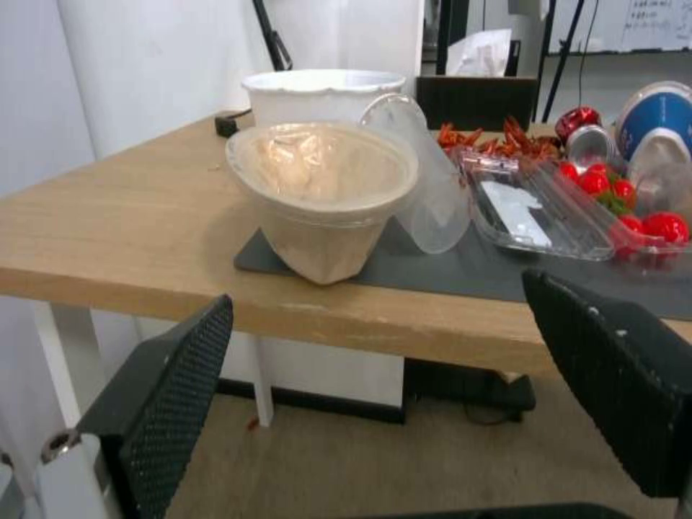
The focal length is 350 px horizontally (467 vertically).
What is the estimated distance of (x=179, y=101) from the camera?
2.864ft

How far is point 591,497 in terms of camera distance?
0.931 m

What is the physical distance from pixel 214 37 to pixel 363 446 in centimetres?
90.5

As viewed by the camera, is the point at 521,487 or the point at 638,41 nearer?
the point at 521,487

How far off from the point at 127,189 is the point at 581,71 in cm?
287.8

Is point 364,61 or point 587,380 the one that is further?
point 364,61

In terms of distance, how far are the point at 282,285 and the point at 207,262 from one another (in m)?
0.073

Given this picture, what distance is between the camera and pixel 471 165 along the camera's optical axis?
0.402m

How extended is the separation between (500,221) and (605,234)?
75 mm

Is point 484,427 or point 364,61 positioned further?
point 484,427

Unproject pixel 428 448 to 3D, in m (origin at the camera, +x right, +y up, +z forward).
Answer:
(0.238, -0.398, 1.034)

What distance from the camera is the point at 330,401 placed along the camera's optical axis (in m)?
1.115

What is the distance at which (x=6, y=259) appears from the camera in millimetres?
288

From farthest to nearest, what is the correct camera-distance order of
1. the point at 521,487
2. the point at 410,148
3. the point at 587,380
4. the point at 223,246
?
the point at 521,487, the point at 223,246, the point at 410,148, the point at 587,380

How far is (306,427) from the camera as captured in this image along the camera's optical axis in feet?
3.576

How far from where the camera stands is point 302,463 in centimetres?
100.2

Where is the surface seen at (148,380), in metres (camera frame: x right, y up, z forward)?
(-0.044, -0.019, 0.078)

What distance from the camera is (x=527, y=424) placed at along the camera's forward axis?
110.1cm

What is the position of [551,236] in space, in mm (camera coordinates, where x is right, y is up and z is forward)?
(166, 19, 285)

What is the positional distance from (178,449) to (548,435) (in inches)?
48.62

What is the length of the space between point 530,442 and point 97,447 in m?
1.209

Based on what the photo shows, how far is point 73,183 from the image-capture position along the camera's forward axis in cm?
44.1

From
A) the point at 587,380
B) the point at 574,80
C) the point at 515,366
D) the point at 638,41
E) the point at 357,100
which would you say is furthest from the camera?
the point at 574,80
